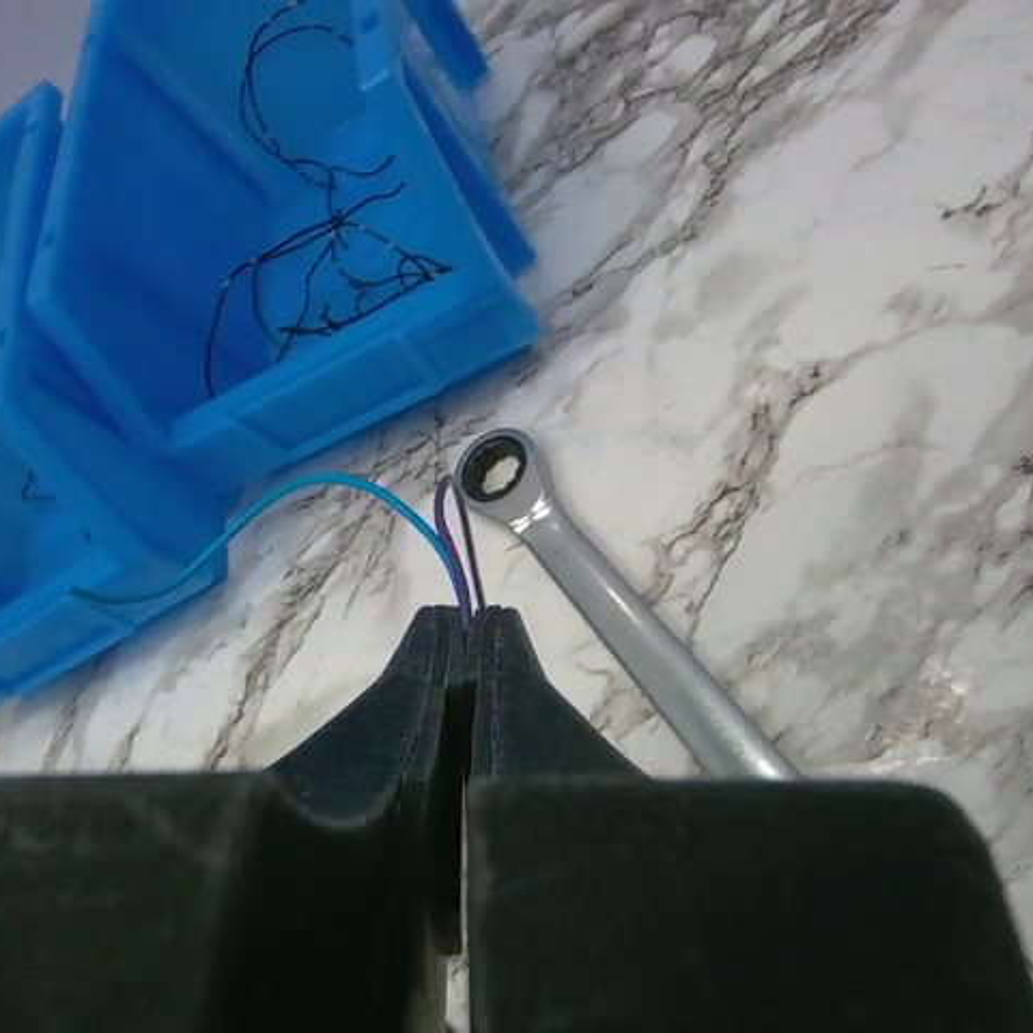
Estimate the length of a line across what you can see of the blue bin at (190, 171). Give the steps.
Physical size ~ 17.7 cm
Opposite edges: (41, 246), (528, 246)
Size in pixels = 528 - 41 = 487 px
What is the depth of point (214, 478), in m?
0.33
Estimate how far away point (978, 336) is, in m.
0.24
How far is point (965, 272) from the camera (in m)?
0.25
